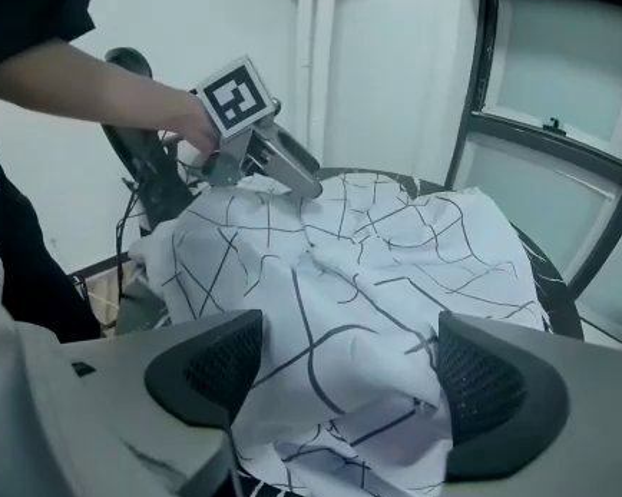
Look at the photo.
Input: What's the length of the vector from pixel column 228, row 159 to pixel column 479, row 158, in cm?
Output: 125.3cm.
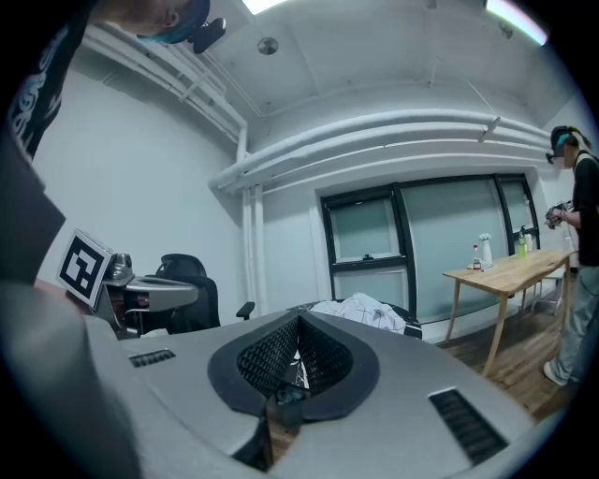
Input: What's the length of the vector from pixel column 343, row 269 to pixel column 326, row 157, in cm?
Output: 122.7cm.
